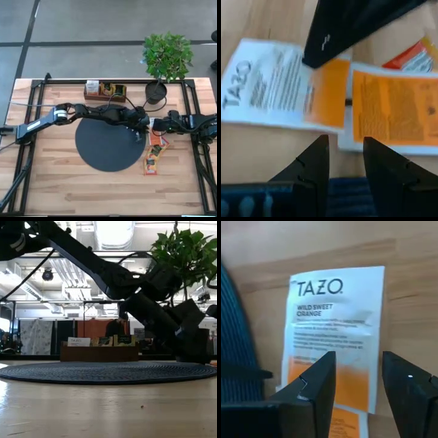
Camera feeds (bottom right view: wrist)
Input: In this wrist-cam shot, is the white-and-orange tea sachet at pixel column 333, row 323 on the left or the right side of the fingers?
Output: left
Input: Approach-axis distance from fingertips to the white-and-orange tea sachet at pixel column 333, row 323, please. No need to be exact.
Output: 19 millimeters
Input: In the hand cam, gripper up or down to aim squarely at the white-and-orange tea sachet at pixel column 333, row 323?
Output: up
